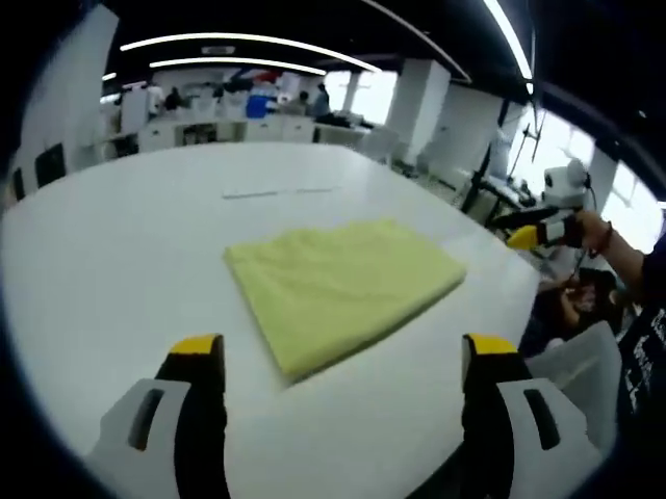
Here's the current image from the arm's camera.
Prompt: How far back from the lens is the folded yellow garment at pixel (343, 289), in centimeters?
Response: about 29.1 cm

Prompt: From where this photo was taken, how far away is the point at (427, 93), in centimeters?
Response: about 331.8 cm

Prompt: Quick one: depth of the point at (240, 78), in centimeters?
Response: about 437.1 cm

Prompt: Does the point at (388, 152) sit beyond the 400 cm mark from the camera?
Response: no

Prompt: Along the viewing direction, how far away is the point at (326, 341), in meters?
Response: about 0.220 m

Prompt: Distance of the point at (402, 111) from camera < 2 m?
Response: no

